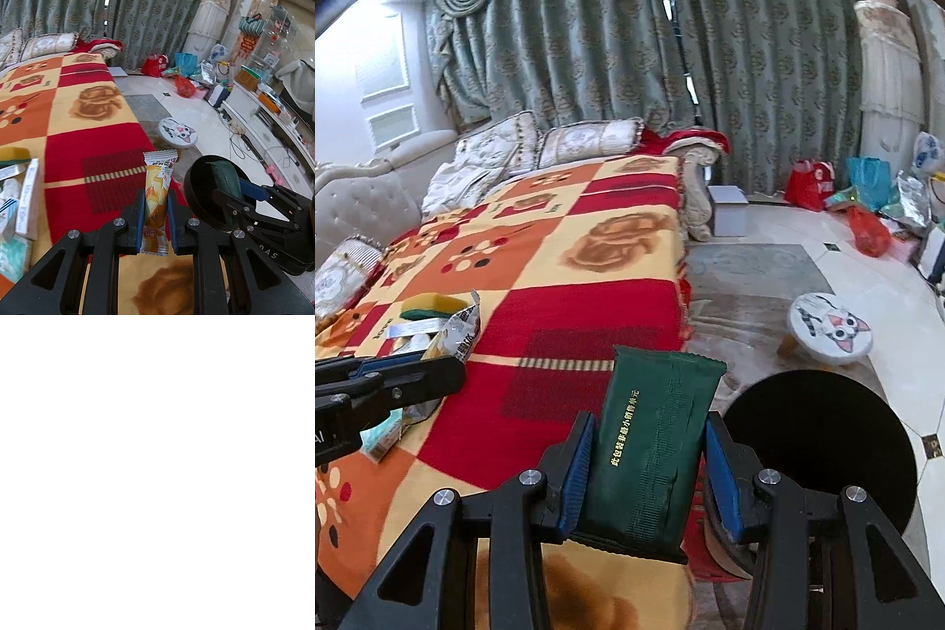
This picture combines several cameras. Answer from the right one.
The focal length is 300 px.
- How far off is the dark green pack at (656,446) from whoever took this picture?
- The range from the camera to the dark green pack at (656,446) is 9.8 centimeters.
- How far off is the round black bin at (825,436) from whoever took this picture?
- The range from the camera to the round black bin at (825,436) is 24.8 centimeters.
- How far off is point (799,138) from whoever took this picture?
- The range from the camera to point (799,138) is 159.0 centimeters.
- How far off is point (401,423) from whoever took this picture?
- The range from the camera to point (401,423) is 23.1 centimeters.
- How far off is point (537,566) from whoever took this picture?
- The range from the camera to point (537,566) is 4.6 centimeters.
